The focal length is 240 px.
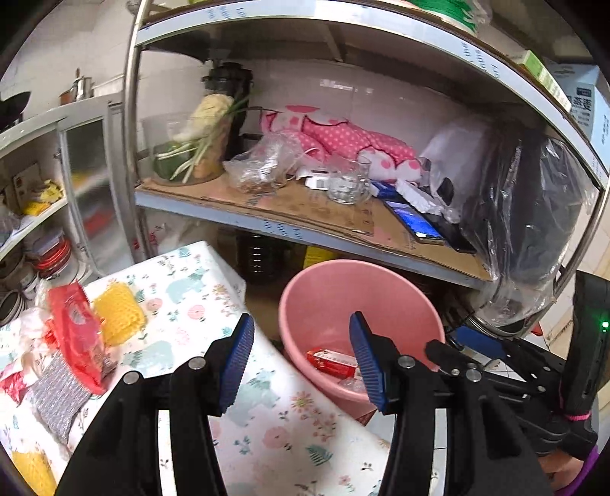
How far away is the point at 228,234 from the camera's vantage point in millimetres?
786

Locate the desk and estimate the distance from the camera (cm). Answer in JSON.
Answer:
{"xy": [183, 290], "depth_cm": 27.4}

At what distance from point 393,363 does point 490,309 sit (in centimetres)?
49.2

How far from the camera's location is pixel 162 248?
0.53m

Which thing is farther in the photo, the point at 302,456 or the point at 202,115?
the point at 202,115

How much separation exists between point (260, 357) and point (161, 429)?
0.13m

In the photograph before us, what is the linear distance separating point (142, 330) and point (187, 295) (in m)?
0.08

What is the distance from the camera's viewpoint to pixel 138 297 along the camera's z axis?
249mm

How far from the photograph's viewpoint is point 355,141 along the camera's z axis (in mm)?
553

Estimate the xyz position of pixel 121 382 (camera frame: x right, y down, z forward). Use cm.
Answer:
(-6.7, 4.5, 5.8)

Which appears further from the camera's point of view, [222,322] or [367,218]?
[367,218]

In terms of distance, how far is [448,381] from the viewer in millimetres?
69

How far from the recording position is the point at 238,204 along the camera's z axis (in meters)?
0.41

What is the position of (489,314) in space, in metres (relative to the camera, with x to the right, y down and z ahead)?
(0.415, 0.124, 0.393)

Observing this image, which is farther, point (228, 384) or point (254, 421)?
point (254, 421)

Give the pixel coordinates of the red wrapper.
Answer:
(76, 328)

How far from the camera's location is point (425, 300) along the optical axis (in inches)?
12.36

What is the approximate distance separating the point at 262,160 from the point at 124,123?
34.2 cm

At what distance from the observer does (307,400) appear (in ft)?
0.62
